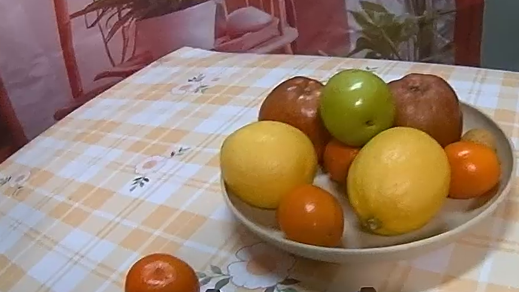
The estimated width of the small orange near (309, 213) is 3.8 centimeters.
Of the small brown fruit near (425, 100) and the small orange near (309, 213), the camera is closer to the small orange.
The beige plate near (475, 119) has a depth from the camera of 30.8 centimeters.
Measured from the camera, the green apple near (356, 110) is 25.6 centimeters away.
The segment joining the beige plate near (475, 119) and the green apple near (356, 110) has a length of 11.3 centimeters.
